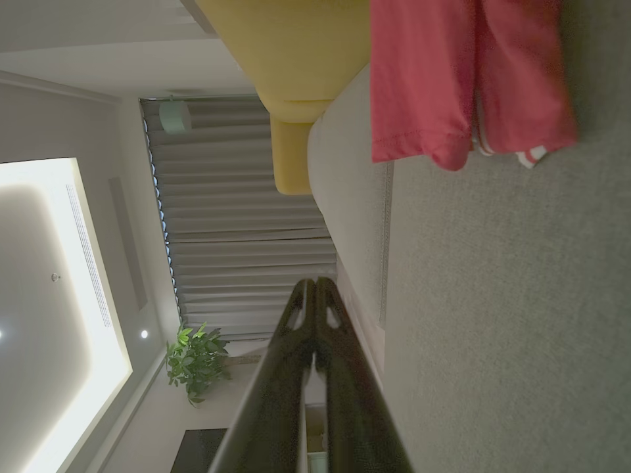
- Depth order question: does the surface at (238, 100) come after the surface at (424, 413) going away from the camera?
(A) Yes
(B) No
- (A) Yes
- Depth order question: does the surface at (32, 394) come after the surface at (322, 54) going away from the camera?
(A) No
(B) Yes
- (B) Yes
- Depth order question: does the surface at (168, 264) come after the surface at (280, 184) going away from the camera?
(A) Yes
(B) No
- (A) Yes
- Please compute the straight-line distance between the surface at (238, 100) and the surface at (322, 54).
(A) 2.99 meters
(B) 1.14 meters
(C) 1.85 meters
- (A) 2.99 meters
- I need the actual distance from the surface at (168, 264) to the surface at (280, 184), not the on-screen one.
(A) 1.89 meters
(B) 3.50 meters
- (A) 1.89 meters
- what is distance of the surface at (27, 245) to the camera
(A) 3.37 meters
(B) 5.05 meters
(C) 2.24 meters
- (C) 2.24 meters
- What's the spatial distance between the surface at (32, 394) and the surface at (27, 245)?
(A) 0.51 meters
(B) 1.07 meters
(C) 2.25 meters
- (B) 1.07 meters
